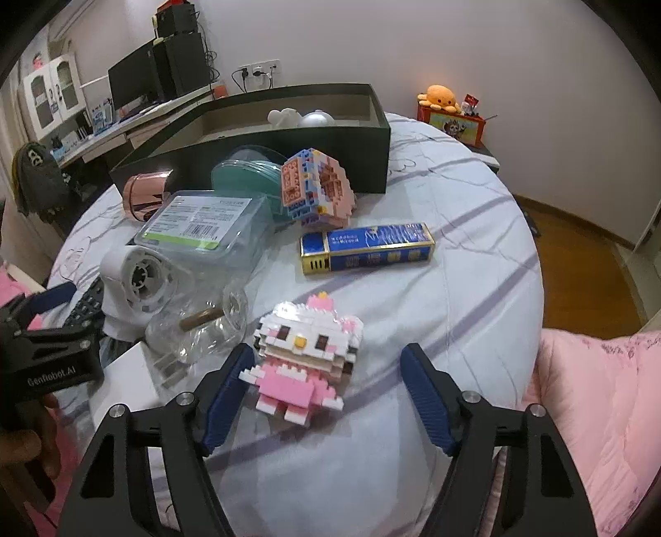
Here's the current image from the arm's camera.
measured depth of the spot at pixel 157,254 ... 11.9 centimetres
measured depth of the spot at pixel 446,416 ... 6.5 centimetres
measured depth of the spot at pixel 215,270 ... 13.0 centimetres
